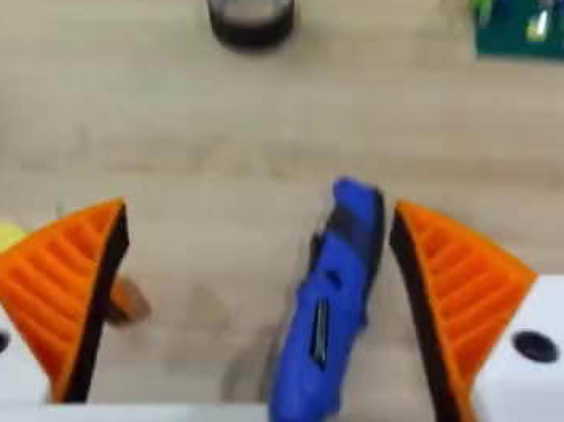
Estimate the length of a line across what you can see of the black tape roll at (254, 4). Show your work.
Real span ≈ 8.1 cm
Opposite edges: (207, 4), (293, 4)
Span in pixels = 293 - 207 = 86 px
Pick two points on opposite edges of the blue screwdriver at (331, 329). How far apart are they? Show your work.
Real span ≈ 4.9 cm
Opposite edges: (291, 318), (356, 336)
Span in pixels = √((356 - 291)² + (336 - 318)²) = 67 px
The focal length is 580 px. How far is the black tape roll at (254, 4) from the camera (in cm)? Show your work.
Depth = focal length · real span / span in pixels = 580 · 8.1 / 86 = 54.6 cm
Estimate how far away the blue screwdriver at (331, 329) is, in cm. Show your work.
Depth = focal length · real span / span in pixels = 580 · 4.9 / 67 = 42.4 cm
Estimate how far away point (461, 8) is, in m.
0.596
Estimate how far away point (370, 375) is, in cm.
44.5
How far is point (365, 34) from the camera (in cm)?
58.5
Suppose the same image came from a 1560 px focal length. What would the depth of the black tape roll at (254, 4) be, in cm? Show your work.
Depth = focal length · real span / span in pixels = 1560 · 8.1 / 86 = 146.9 cm
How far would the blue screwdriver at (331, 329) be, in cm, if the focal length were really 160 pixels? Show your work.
Depth = focal length · real span / span in pixels = 160 · 4.9 / 67 = 11.7 cm
